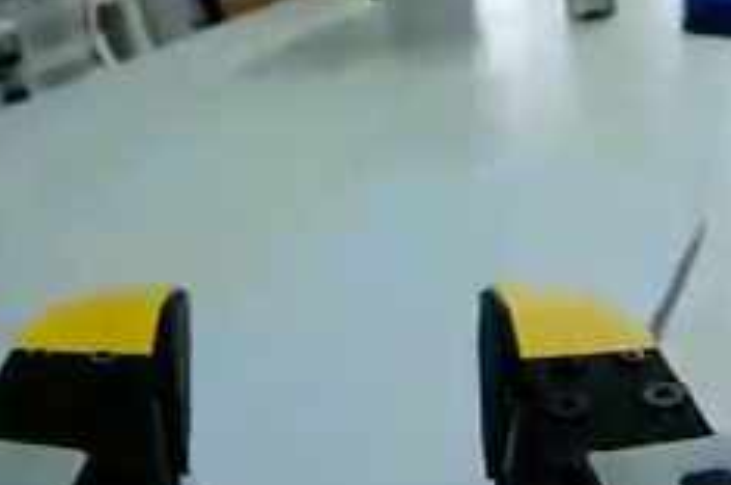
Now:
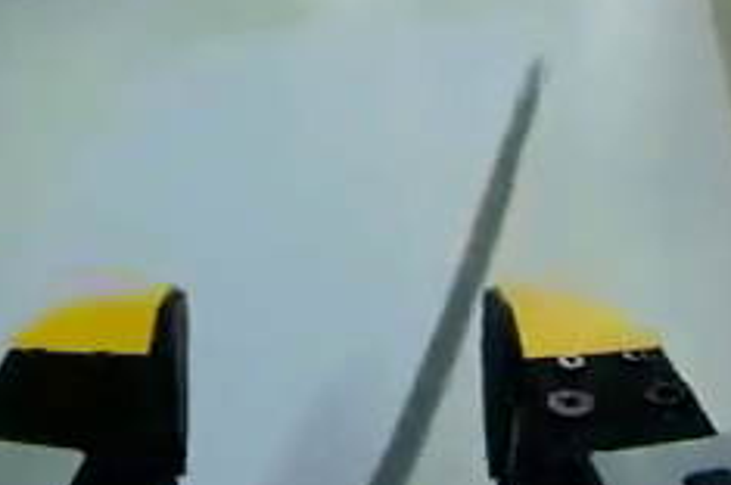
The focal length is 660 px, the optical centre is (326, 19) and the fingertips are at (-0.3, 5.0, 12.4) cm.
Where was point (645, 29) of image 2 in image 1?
out of view
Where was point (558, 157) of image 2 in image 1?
[695, 315]
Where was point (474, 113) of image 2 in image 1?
[646, 256]
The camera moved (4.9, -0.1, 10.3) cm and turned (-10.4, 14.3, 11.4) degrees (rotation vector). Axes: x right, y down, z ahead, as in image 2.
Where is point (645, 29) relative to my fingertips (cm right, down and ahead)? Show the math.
In image 1: out of view, so can't triangulate
Estimated depth ≈ 29.0 cm
Right of the camera ≈ 15.3 cm
Down from the camera ≈ 0.5 cm
From the fingertips = (right, down, depth) - fingertips = (15.3, 0.5, 29.0) - (-0.3, 5.0, 12.4) = (15.6, -4.5, 16.6) cm
Would closing now pinch that exact spot? no
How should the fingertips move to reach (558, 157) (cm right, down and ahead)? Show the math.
In image 1: (695, 315)
Lens distortion: too large to triangulate
Estimated depth ≈ 23.9 cm
Right of the camera ≈ 8.9 cm
Down from the camera ≈ 5.3 cm
From the fingertips = (right, down, depth) - fingertips = (8.9, 5.3, 23.9) - (-0.3, 5.0, 12.4) = (9.2, 0.3, 11.5) cm
Would closing now pinch that exact spot? no
